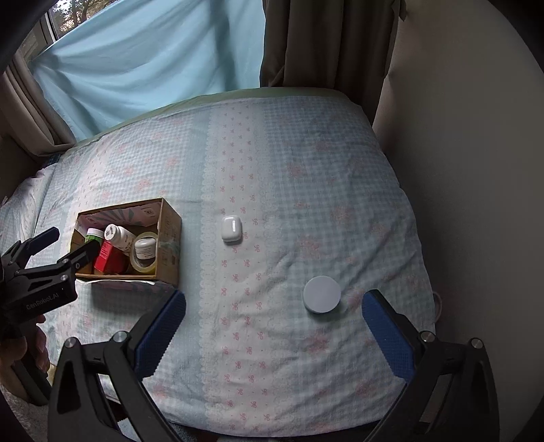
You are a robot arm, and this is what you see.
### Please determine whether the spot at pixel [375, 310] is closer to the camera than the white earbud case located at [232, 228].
yep

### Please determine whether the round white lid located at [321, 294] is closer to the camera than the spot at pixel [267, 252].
yep

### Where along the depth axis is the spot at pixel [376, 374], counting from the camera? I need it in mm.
313 millimetres.

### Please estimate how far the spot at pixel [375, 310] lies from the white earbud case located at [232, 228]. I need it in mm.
374 millimetres or so.

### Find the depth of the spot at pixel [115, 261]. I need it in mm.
Around 395 millimetres.

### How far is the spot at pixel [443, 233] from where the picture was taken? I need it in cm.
Maybe 47.5 centimetres.

